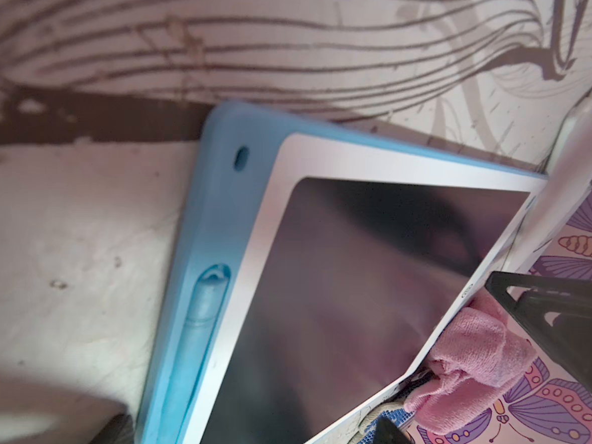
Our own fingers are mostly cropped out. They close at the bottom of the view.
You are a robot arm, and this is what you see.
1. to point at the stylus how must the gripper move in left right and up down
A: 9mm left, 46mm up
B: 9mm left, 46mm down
A
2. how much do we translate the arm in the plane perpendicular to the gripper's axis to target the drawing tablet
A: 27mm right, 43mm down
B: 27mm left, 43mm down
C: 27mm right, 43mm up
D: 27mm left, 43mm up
C
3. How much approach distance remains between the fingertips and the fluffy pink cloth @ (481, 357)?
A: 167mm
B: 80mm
A
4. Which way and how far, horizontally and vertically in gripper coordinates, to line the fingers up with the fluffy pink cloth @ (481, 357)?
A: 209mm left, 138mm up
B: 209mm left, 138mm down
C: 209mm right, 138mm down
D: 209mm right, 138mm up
C
